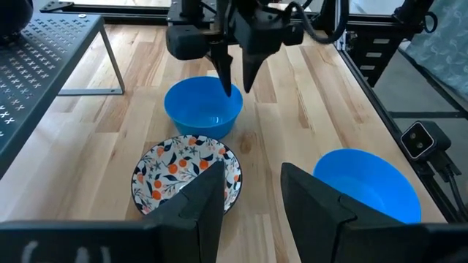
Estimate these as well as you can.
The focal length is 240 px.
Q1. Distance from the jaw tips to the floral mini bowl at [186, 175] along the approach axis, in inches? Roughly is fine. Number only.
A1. 7

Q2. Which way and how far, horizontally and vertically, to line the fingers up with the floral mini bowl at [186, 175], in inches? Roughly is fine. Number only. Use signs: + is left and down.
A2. (3, 4)

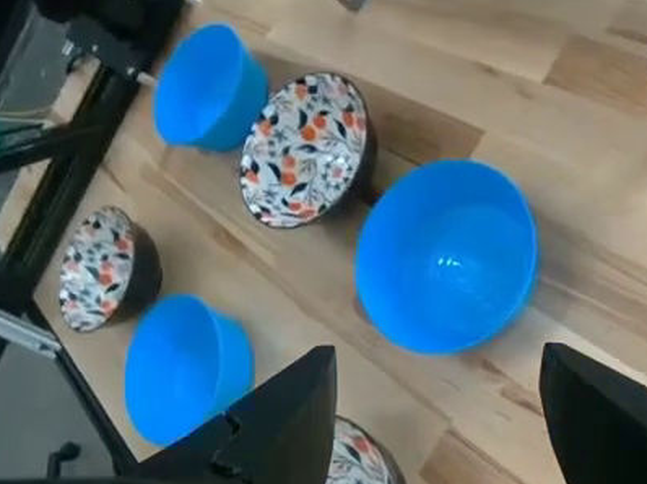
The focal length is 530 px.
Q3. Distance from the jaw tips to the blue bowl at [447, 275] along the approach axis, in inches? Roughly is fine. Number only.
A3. 10

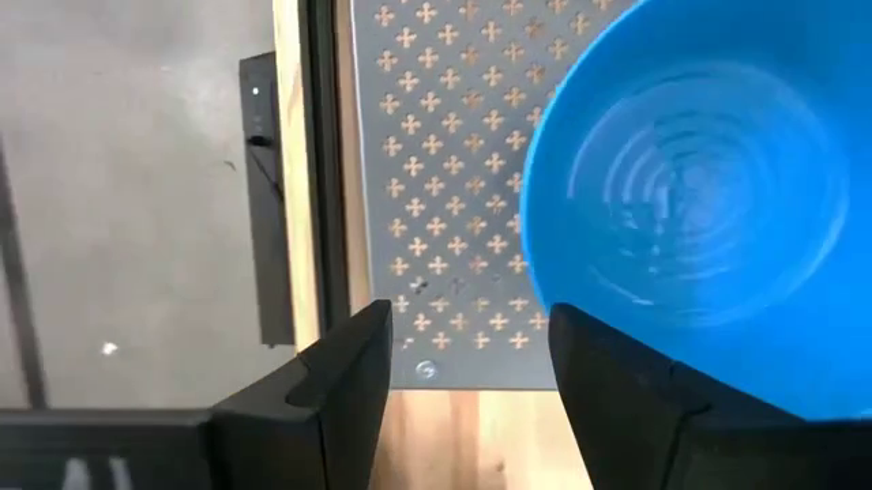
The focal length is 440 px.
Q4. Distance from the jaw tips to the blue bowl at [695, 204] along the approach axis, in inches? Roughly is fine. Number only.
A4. 2

